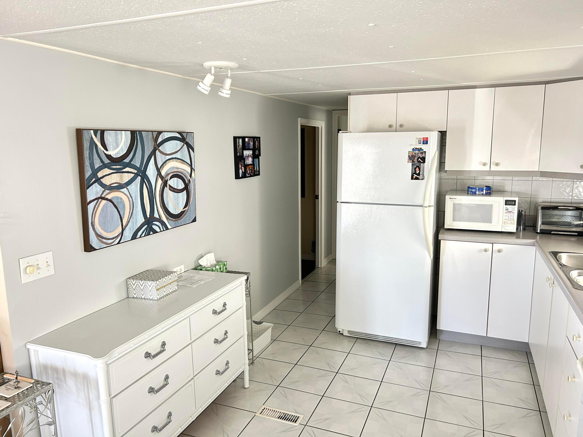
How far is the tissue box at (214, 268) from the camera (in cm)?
316.1
